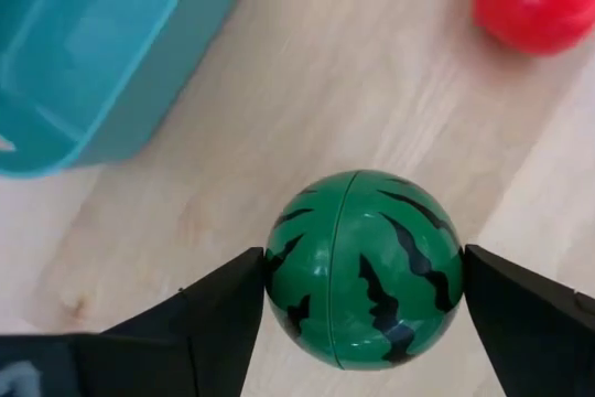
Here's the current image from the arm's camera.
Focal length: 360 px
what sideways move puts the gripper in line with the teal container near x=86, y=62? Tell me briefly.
Probably 13.4 centimeters to the left.
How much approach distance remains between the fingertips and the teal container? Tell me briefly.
About 9.7 centimeters.
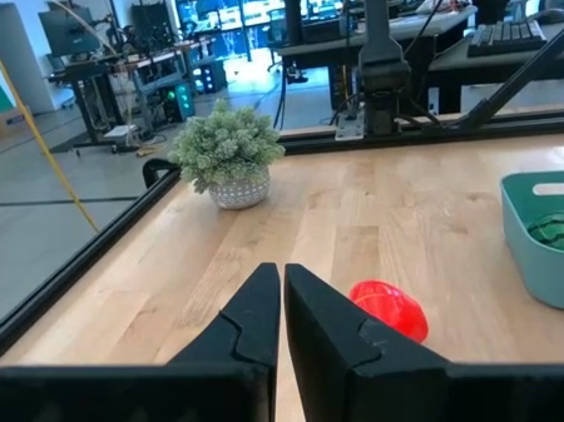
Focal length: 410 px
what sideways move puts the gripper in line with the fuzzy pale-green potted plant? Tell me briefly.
Probably 3.6 centimeters to the left.
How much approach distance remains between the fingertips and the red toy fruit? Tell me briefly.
About 16.9 centimeters.
